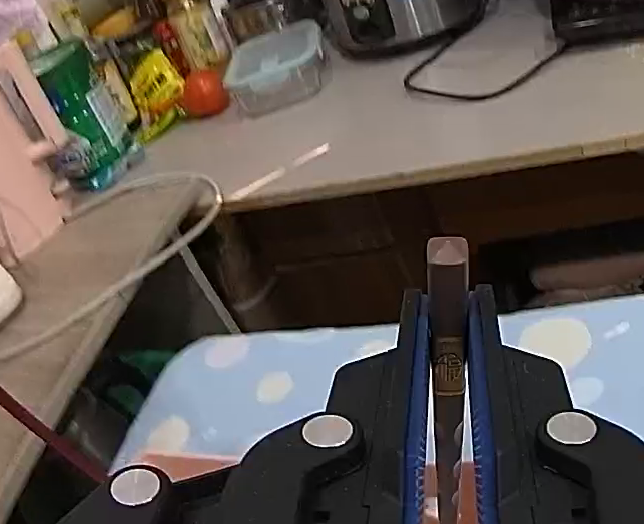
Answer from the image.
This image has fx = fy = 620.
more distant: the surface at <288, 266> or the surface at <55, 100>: surface at <288, 266>
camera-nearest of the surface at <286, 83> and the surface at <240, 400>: surface at <240, 400>
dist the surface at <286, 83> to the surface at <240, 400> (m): 0.493
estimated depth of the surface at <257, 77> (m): 0.855
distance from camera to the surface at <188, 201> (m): 0.735
